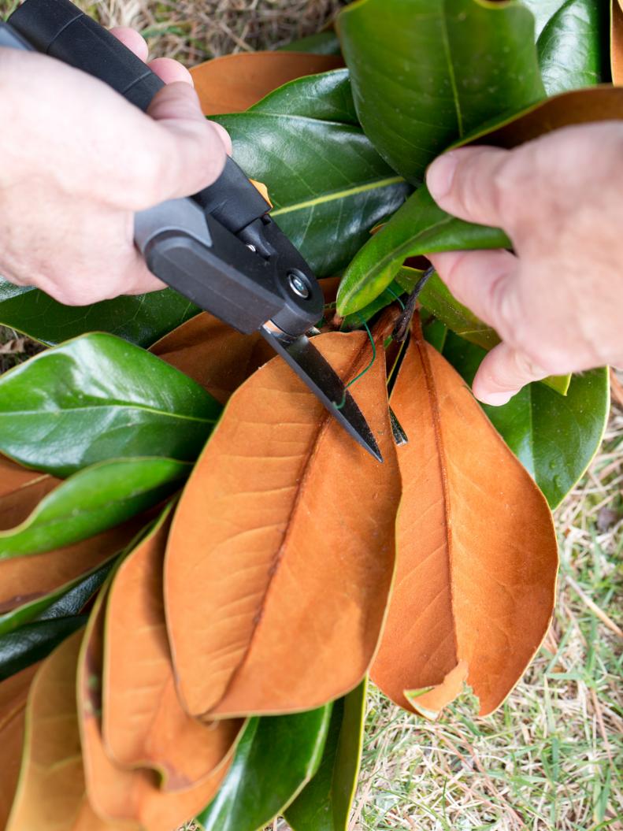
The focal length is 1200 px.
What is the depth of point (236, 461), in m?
0.44
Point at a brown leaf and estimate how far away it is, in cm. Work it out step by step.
Pixel: (461, 550)
Edge pixels: (418, 335), (481, 714)
Apparent size = √((481 − 418)² + (714 − 335)²) = 384 px
Real size ≈ 15.4 cm
Depth = focal length × real size / apparent size = 1200 × 15.4 / 384 = 48.1 cm
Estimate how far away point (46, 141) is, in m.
0.39
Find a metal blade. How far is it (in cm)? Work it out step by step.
Pixel: (323, 383)
Edge pixels: (272, 323), (381, 461)
Apparent size = √((381 − 272)² + (461 − 323)²) = 176 px
Real size ≈ 6.7 cm
Depth = focal length × real size / apparent size = 1200 × 6.7 / 176 = 45.7 cm
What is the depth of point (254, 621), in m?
0.42
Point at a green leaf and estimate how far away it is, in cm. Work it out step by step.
Pixel: (317, 168)
Edge pixels: (278, 90), (356, 250)
Apparent size = √((356 − 278)² + (250 − 90)²) = 178 px
Real size ≈ 7.7 cm
Depth = focal length × real size / apparent size = 1200 × 7.7 / 178 = 51.9 cm
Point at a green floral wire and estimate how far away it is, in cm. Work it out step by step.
Pixel: (362, 371)
Edge pixels: (340, 409), (371, 332)
Apparent size = √((371 − 340)² + (409 − 332)²) = 83 px
Real size ≈ 3.1 cm
Depth = focal length × real size / apparent size = 1200 × 3.1 / 83 = 44.8 cm
